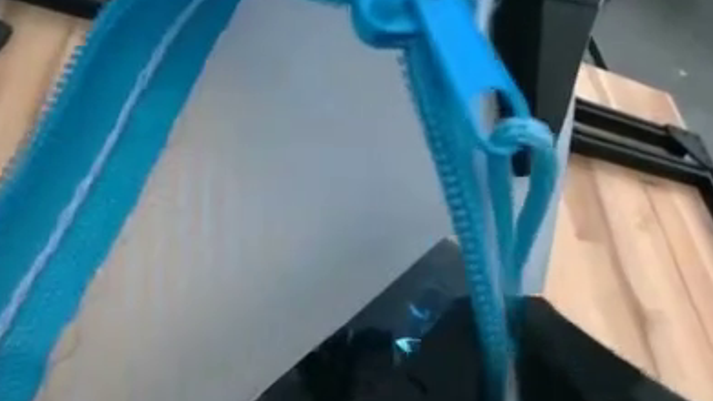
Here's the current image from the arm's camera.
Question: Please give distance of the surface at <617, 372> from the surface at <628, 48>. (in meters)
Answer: 2.92 meters

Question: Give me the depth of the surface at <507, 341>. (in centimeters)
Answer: 9 centimeters

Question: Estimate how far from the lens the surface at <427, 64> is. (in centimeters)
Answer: 8 centimeters

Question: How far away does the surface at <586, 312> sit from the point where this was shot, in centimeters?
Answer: 48 centimeters

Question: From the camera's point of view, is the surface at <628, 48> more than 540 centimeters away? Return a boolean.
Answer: False

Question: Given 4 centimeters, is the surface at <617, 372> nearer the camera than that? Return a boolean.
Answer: False

